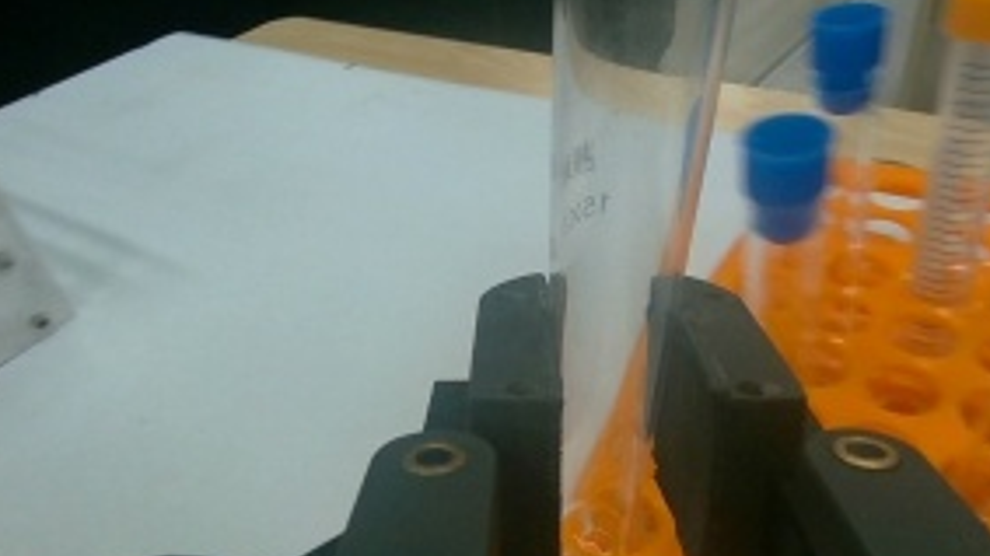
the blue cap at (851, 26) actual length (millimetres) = 22
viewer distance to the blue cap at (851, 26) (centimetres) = 15.8
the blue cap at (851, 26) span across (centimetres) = 1.4
